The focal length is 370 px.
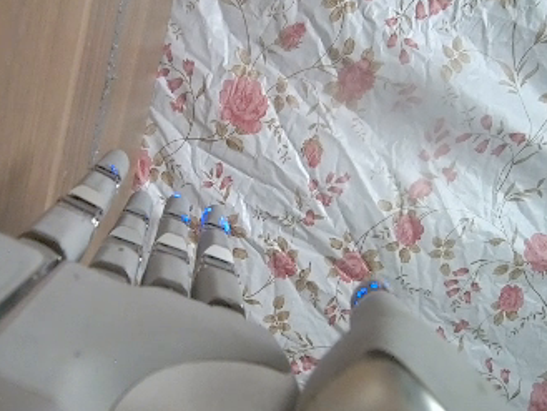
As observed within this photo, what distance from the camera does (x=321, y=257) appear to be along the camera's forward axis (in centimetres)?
63.1

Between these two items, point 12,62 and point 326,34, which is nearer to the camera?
point 12,62

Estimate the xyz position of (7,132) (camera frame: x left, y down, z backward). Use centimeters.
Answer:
(12.4, -3.2, -15.4)

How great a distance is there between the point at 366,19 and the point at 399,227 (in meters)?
0.298

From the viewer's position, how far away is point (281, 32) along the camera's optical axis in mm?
565

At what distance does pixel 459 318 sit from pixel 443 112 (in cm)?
31.9

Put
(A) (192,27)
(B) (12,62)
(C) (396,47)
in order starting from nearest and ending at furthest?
(B) (12,62), (A) (192,27), (C) (396,47)

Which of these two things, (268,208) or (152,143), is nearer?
(152,143)

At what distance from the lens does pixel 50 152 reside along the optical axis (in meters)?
0.208

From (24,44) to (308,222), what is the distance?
0.501m

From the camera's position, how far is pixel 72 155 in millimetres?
248

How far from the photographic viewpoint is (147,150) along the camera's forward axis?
0.551 m

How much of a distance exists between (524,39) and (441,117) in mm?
151

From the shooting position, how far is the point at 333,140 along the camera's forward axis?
606mm

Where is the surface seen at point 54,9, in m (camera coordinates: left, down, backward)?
(0.113, -0.093, -0.173)

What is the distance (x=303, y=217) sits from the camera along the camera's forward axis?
61.3 cm

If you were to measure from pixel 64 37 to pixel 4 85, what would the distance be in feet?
0.206

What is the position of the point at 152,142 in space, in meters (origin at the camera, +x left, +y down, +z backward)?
(0.190, -0.091, -0.551)

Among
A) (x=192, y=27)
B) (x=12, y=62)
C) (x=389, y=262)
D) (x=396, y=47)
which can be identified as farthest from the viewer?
(x=389, y=262)

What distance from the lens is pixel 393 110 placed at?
61.6 centimetres

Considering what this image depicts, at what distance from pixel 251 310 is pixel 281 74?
35.5cm

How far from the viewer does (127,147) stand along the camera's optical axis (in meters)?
0.437
